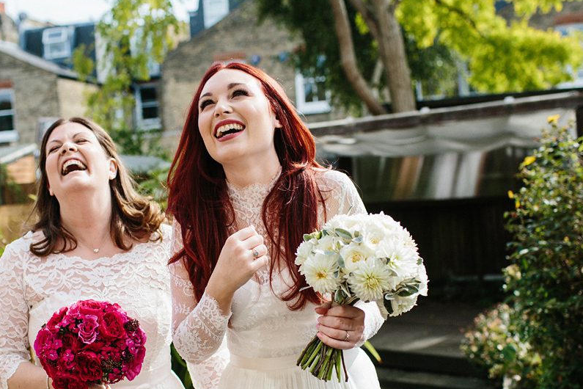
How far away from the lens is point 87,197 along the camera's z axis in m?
2.23

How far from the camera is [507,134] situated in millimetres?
6295

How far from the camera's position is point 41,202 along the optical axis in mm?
2358

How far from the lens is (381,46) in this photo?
1045cm

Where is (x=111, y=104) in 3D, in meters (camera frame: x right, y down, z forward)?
(-3.64, -1.81, 11.67)

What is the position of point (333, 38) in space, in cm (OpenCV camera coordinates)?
(94, -359, 1384)

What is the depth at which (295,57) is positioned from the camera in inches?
589

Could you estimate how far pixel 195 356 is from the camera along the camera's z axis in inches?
67.9

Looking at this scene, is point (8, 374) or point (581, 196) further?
point (581, 196)

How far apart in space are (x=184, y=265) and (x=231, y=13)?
16784 millimetres

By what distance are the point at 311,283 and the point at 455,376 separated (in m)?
5.02

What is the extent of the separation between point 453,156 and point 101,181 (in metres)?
5.90

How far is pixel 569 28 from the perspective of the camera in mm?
16683

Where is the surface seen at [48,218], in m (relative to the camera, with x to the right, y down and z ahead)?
(-1.00, 0.10, 2.32)

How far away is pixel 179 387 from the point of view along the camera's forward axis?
2244mm

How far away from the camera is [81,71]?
36.8ft

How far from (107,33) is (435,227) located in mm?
6933

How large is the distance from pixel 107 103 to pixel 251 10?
695 cm

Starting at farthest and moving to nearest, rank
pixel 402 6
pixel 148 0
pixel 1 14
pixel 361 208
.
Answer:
1. pixel 1 14
2. pixel 402 6
3. pixel 148 0
4. pixel 361 208

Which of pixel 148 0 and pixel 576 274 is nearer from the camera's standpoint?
pixel 576 274

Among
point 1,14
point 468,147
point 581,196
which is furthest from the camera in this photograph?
point 1,14

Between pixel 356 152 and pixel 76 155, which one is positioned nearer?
pixel 76 155

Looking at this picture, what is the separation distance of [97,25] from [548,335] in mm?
9867
